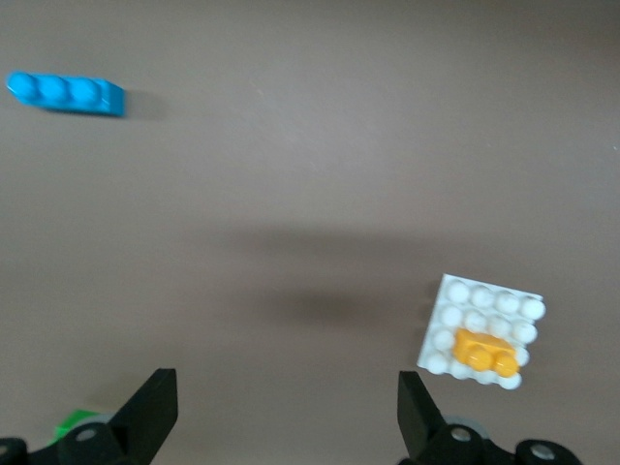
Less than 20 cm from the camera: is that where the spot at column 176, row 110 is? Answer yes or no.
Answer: no
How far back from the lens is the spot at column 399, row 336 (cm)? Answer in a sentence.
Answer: The camera sees the spot at column 399, row 336 at a depth of 48.3 cm.
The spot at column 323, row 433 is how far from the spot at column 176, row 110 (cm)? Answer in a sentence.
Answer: From the spot at column 176, row 110 to the spot at column 323, row 433 it is 45.1 cm.
